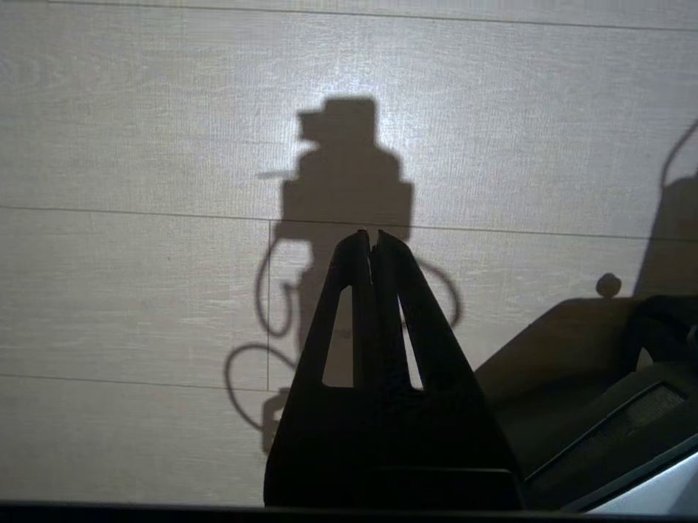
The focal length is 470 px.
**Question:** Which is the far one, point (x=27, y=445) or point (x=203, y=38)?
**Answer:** Point (x=27, y=445).

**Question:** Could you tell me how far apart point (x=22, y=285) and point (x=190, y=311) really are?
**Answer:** 19.0 centimeters.

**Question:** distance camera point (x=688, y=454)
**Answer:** 28.0 centimeters.

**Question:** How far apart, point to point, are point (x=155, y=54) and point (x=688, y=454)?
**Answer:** 52.5 centimeters.

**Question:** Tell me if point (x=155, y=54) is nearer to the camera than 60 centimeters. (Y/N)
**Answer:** Y.

